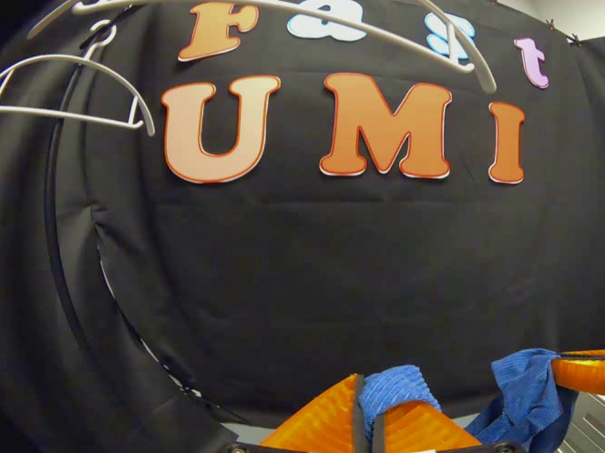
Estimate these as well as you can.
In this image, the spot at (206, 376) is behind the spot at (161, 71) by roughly 20 cm.
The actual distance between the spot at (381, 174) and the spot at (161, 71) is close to 70 cm.
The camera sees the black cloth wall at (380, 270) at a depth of 75 cm.
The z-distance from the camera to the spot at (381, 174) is 71 cm.
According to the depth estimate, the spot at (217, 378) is 83 cm from the camera.
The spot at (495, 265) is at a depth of 75 cm.
